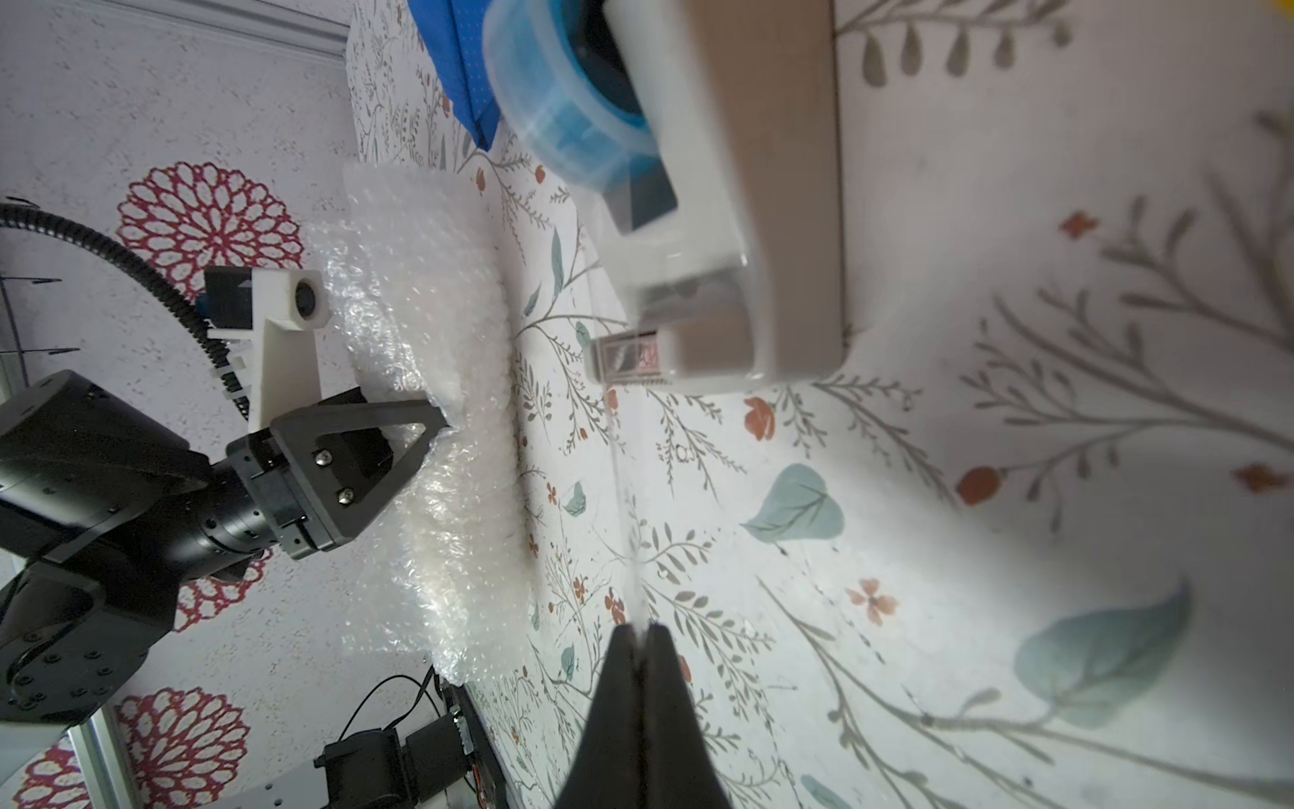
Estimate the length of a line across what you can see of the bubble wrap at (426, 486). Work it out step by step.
Real size: about 26.0 cm
Opposite edges: (398, 168), (443, 676)
Size in the image = sqrt((443 - 398)^2 + (676 - 168)^2) = 510 px
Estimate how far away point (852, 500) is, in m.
0.110
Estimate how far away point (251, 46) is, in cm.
56.1
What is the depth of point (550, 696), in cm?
30.5
